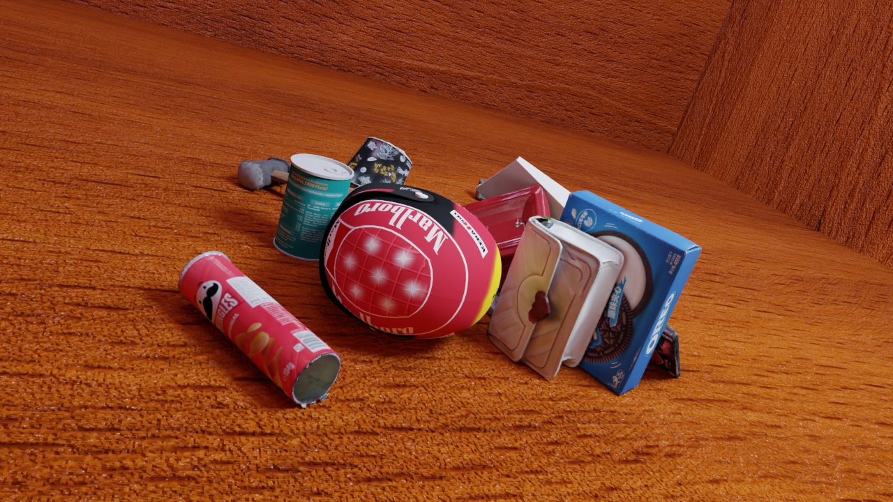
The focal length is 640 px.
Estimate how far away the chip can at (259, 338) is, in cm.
73.9
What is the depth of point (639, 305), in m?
0.908
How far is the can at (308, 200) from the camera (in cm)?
102.5
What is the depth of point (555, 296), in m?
0.861
